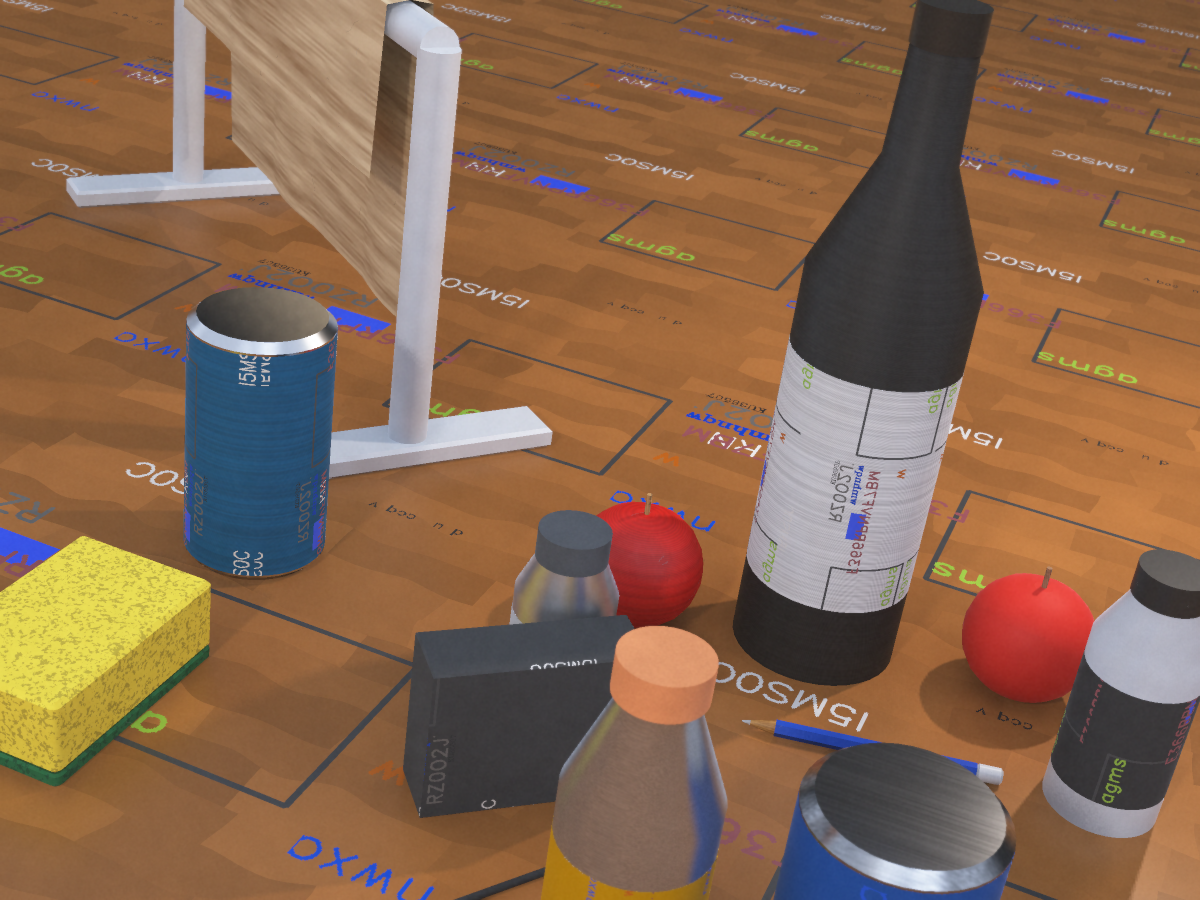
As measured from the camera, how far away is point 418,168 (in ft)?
2.703

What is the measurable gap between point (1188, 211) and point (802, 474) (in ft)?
2.821

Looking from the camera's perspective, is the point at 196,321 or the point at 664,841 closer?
the point at 664,841

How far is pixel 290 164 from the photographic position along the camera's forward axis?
1050mm

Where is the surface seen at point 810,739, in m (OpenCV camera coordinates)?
(0.090, 0.124, 0.728)

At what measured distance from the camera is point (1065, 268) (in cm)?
129.1

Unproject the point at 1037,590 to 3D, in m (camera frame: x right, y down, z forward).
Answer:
(0.196, 0.063, 0.761)

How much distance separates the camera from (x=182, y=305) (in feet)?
3.398

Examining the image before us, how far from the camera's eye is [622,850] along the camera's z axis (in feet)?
1.613

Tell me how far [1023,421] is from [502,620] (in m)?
0.412

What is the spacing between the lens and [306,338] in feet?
2.425

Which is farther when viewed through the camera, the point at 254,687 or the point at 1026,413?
the point at 1026,413

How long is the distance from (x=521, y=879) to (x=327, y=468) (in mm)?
237

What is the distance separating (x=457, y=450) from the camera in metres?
0.906

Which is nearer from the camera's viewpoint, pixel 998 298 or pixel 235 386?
pixel 235 386

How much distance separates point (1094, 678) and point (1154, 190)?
3.009 feet

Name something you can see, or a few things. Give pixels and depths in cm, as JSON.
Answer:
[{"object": "box", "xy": [503, 710], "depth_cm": 64.5}, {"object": "sponge", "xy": [91, 652], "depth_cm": 66.0}]

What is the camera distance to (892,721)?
0.754m
